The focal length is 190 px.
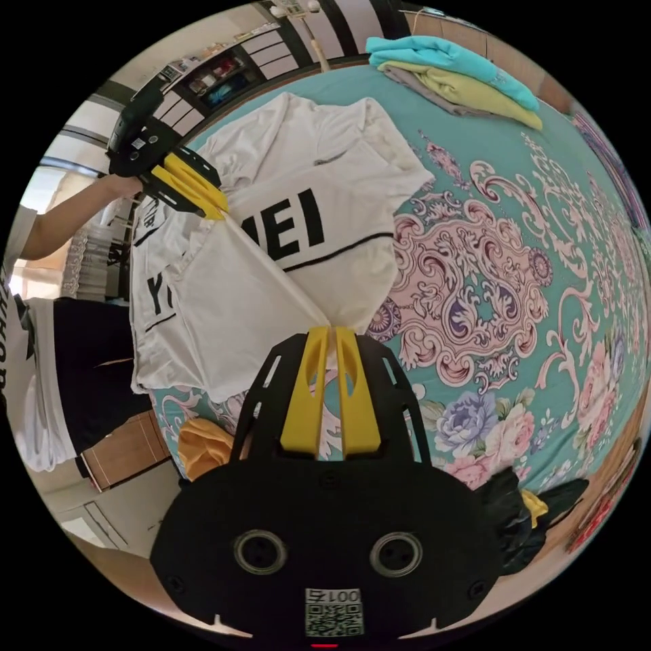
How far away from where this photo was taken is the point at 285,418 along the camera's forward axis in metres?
0.07

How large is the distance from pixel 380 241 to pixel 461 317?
0.10 metres

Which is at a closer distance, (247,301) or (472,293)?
(472,293)

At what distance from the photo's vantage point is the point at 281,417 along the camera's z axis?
0.218 ft

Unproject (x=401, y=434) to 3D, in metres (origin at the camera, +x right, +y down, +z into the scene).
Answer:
(0.027, 0.037, 0.060)

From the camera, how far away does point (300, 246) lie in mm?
195

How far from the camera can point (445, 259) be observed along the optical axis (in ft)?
0.52

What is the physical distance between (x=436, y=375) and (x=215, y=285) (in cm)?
27.6

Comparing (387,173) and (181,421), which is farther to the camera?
(181,421)

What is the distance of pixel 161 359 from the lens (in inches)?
9.73

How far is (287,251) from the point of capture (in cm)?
20.0

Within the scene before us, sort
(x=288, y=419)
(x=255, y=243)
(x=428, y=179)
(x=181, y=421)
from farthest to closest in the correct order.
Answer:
1. (x=181, y=421)
2. (x=255, y=243)
3. (x=428, y=179)
4. (x=288, y=419)

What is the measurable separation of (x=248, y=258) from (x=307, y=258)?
2.88 inches

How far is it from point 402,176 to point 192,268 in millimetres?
297

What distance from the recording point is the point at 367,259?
0.16 metres

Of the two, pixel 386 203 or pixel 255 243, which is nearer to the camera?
pixel 386 203

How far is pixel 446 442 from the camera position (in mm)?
160

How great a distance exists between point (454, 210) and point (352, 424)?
0.23m

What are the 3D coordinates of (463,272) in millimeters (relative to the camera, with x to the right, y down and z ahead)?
(135, -59, 154)

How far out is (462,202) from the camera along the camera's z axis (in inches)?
5.88

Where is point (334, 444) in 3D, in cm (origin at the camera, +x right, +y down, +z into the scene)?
(0.9, 12.7, 19.4)

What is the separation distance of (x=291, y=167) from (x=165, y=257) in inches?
10.72

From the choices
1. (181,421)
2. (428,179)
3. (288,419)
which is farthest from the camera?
(181,421)
